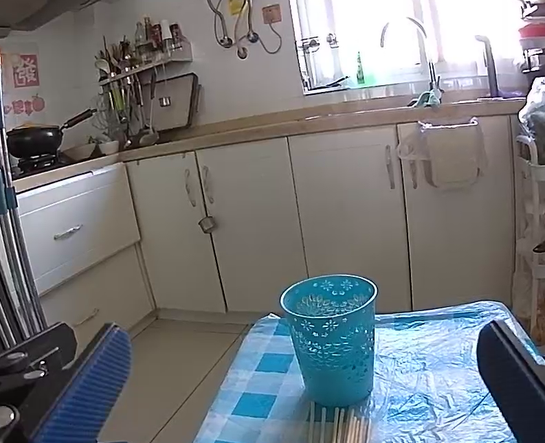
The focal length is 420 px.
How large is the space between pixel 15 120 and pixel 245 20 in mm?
1212

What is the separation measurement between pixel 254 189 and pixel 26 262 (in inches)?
36.55

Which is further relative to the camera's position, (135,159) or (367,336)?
(135,159)

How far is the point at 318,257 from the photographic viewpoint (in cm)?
149.8

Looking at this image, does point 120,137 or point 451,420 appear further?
point 120,137

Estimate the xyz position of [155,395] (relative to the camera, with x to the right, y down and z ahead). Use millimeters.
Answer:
(-404, 593, 1316)

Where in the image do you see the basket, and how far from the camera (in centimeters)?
(332, 338), 51.0 centimeters

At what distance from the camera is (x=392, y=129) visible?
4.195 feet

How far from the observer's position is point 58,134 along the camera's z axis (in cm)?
158.8

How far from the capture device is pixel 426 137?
1.11m

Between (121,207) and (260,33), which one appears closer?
(121,207)

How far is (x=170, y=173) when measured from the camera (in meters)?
1.61

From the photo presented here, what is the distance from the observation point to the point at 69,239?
4.464ft

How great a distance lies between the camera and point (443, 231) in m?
1.30

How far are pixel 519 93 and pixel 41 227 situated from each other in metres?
1.92

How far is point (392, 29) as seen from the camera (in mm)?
1711

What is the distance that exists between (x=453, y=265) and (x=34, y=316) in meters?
1.23

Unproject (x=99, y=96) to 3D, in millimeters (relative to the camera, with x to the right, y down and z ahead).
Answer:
(-948, -667, 2088)
